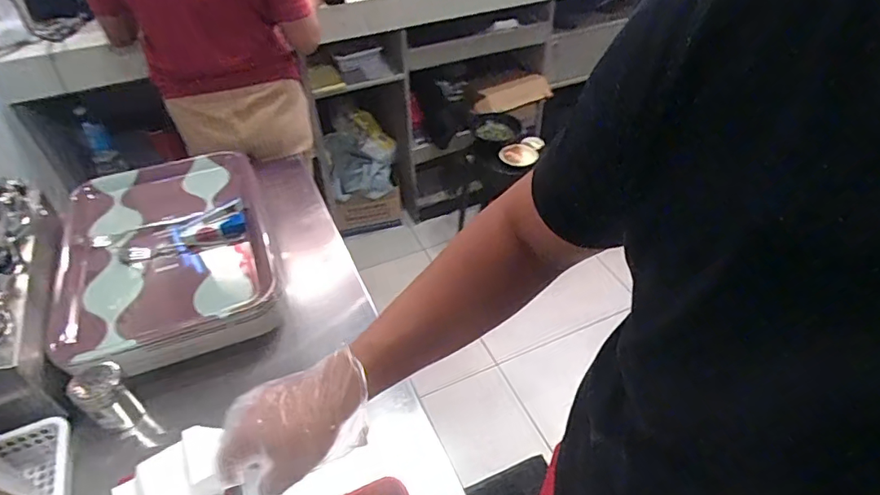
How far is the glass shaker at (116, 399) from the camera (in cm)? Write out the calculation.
Endpoints: (93, 365), (153, 448)
Physical size ≈ 14.7 cm
Size in the image = √((153 − 93)² + (448 − 365)²) = 102 px
Focal length ≈ 500 px
Distance from the camera = focal length × physical size / size in the image = 500 × 14.7 / 102 = 72.1 cm
